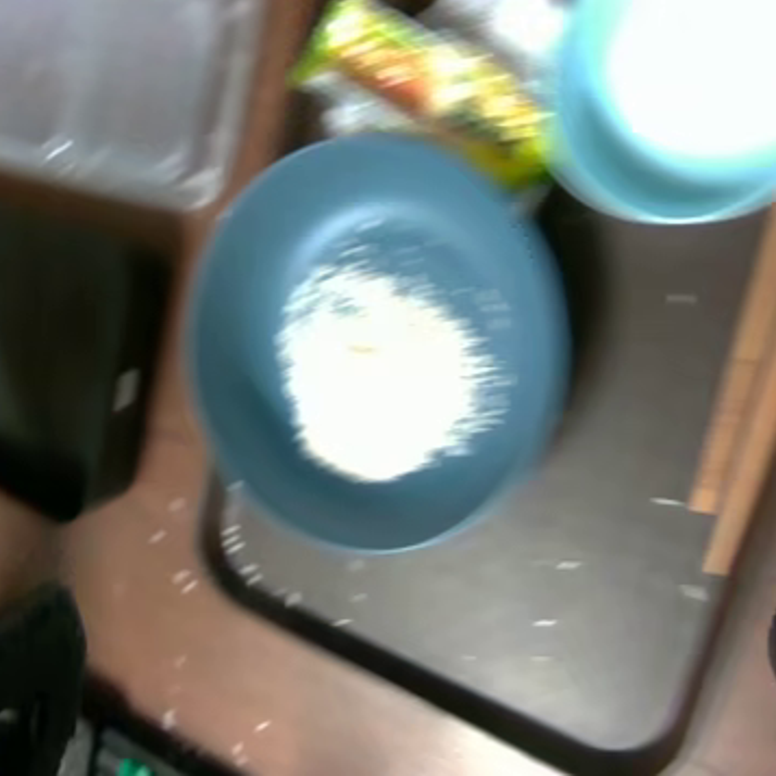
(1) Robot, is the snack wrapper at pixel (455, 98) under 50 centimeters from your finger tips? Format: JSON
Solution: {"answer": true}
